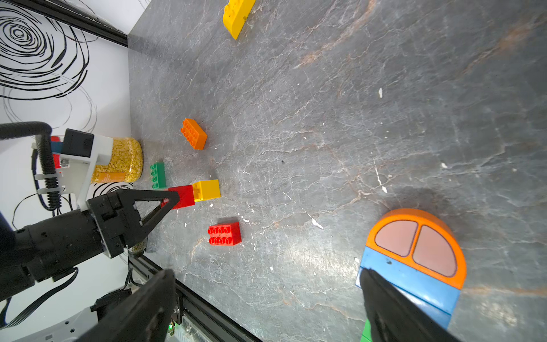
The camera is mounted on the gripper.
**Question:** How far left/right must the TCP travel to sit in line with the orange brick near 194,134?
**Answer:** left: 14.4 cm

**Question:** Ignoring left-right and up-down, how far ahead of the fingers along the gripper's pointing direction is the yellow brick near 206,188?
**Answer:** 22.6 cm

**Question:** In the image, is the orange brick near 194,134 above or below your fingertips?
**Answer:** above

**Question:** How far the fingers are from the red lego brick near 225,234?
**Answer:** 24.2 cm

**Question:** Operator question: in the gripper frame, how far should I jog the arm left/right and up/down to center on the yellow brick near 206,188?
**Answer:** left: 11.2 cm and down: 8.9 cm

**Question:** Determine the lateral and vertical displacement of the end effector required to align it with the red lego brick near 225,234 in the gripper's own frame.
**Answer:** left: 7.4 cm and down: 14.4 cm

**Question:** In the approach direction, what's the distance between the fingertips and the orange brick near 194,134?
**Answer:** 29.4 cm

